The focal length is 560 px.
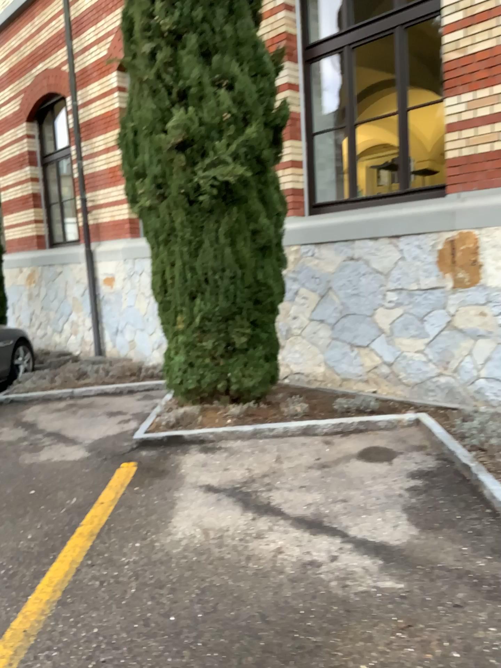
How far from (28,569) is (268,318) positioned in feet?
9.03

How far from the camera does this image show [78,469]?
4.13 m

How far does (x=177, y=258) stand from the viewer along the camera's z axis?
4.66 metres

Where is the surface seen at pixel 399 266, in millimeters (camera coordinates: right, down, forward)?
(1331, -537, 4965)

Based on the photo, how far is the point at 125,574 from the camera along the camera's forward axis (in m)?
2.66

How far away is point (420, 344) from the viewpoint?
4.92 meters

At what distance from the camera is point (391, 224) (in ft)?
16.3

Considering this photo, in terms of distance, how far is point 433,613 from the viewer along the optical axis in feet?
7.12

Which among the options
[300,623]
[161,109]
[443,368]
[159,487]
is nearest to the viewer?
[300,623]

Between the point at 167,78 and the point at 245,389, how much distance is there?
2.62 metres

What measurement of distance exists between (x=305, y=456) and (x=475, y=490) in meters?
1.21

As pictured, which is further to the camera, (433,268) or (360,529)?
(433,268)

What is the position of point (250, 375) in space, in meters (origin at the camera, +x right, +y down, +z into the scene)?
(0.01, 0.42, 4.82)

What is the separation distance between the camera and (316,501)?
326 cm

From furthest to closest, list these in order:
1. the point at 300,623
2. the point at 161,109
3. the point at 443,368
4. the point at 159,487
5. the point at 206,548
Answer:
the point at 443,368 > the point at 161,109 > the point at 159,487 > the point at 206,548 > the point at 300,623

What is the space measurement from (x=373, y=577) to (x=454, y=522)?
67 cm

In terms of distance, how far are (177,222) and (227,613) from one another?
3.11m

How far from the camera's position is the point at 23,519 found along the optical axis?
338 cm

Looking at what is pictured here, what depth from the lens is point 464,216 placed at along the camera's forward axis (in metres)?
4.54

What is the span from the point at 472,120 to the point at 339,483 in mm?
3038

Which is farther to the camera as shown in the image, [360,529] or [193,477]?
[193,477]

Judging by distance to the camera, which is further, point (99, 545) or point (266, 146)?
point (266, 146)

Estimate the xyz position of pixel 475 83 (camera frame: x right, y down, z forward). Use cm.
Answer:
(178, -192, 441)
